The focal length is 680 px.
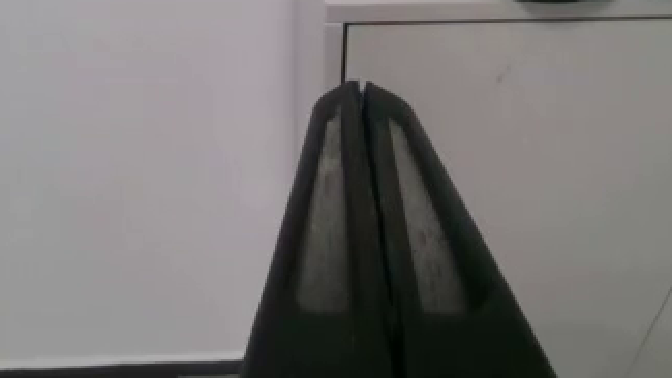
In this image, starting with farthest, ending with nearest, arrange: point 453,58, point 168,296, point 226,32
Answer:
1. point 168,296
2. point 226,32
3. point 453,58

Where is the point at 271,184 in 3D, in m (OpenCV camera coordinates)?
(-0.061, -0.005, 0.617)

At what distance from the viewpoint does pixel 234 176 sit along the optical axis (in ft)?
1.998

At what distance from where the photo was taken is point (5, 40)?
49.8 centimetres

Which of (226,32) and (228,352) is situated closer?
(226,32)

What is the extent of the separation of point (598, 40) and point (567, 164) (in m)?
0.068

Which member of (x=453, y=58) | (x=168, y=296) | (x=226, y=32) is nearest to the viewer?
(x=453, y=58)

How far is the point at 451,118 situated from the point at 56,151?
399mm

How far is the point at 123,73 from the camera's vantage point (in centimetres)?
52.8

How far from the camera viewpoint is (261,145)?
1.933ft

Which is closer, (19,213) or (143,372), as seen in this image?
(19,213)

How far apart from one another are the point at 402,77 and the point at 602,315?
23.2 centimetres

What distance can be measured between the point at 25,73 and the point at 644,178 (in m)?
0.447

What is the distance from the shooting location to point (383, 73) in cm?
27.6

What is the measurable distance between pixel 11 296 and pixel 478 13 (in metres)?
0.596

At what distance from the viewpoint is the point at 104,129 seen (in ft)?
1.840

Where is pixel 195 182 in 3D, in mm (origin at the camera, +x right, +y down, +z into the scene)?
(-130, -6, 608)

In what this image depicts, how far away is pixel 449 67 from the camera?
0.921ft

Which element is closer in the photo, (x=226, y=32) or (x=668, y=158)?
(x=668, y=158)

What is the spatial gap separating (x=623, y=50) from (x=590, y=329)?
0.209 meters

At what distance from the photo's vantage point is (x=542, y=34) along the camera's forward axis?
277 mm

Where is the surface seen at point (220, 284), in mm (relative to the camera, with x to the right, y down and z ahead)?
(-122, 98, 702)

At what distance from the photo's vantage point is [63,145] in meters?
0.567
